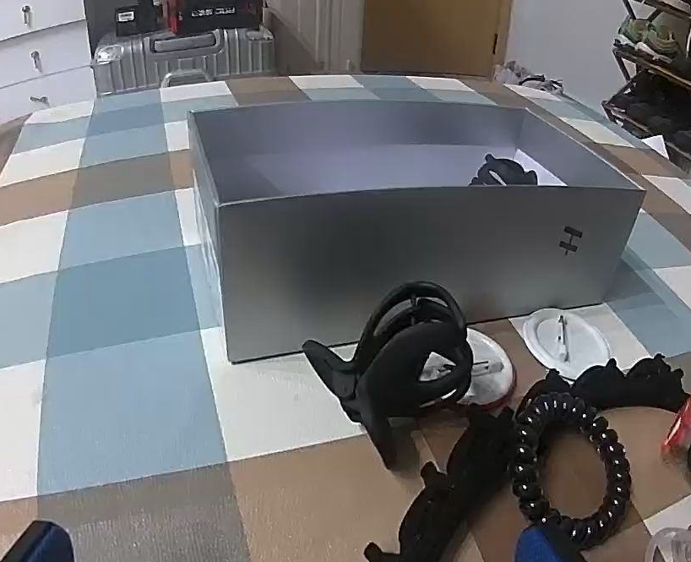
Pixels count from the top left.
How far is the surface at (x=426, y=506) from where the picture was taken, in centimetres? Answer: 13.4 centimetres
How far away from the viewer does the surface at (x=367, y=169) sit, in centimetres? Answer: 26.3 centimetres
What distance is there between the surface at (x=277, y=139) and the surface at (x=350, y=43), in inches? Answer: 58.4 inches
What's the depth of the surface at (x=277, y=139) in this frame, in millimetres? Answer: 238 millimetres
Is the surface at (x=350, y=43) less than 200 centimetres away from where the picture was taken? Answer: yes
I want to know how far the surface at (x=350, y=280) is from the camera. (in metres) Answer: 0.178 metres
